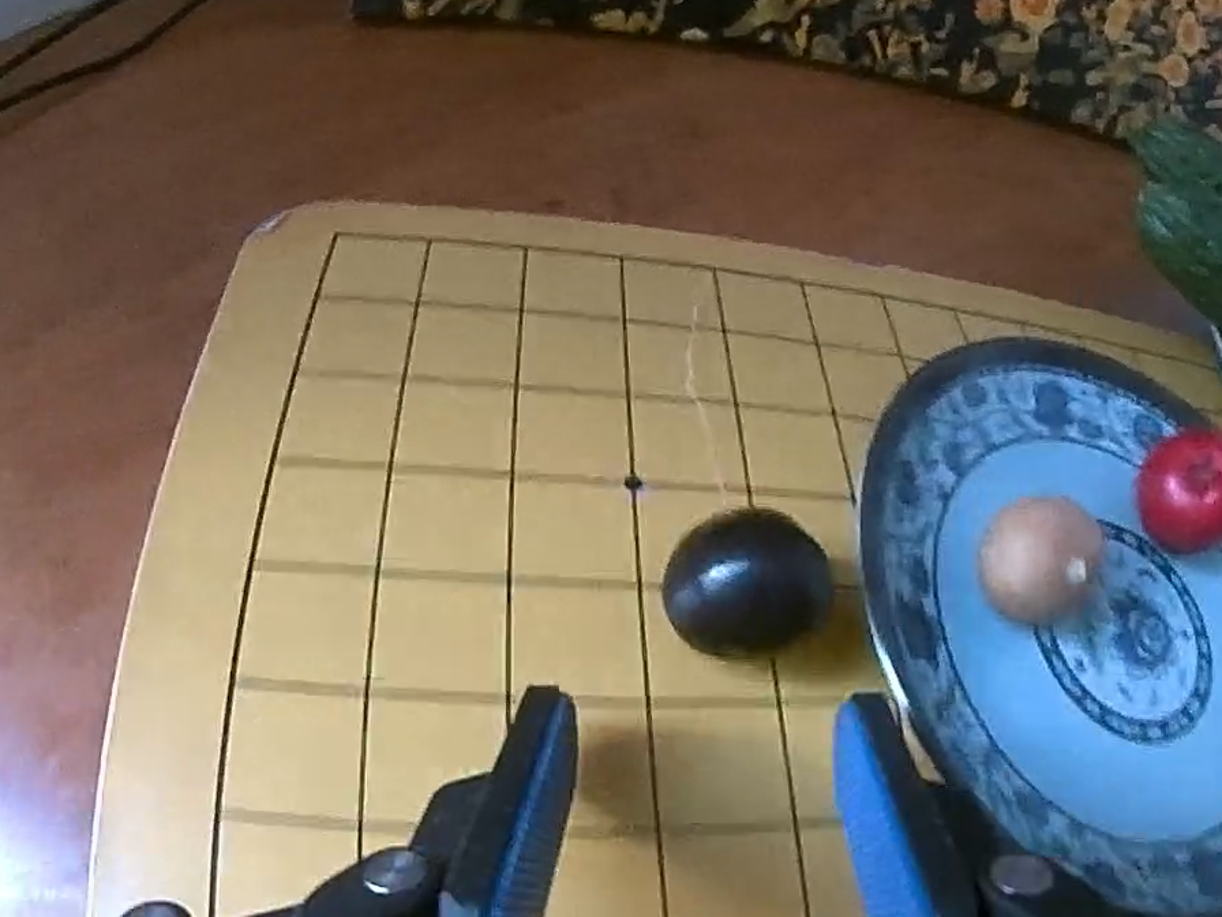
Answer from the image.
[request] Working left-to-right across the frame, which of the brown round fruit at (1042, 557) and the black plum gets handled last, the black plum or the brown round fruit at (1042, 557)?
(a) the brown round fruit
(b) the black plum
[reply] (a) the brown round fruit
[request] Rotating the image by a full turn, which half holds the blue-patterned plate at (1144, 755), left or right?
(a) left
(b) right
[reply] (b) right
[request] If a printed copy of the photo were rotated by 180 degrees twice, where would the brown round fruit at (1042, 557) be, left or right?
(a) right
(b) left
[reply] (a) right
